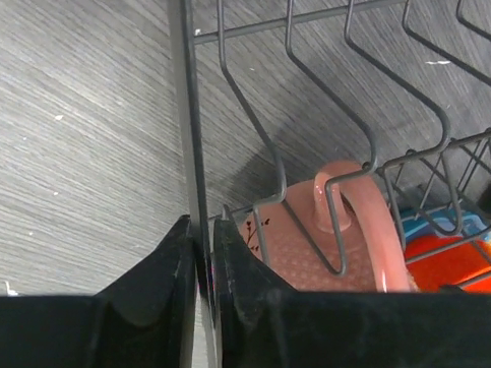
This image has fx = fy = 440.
Which way should the gripper move sideways to get away from the dish rack at (x=421, y=180), left or right?
Answer:
left
Along the horizontal axis, does the gripper sit right of the pinkish-tan mug at (x=376, y=272)? True or false?
Answer:
false
Which vertical direction in the frame gets the pinkish-tan mug at (x=376, y=272) over to the dish rack at (x=421, y=180)?
Answer:
up
If someone dragged the pinkish-tan mug at (x=376, y=272) to the dish rack at (x=421, y=180), would that drag bring the object closer to the camera or farther from it?
Answer:
farther
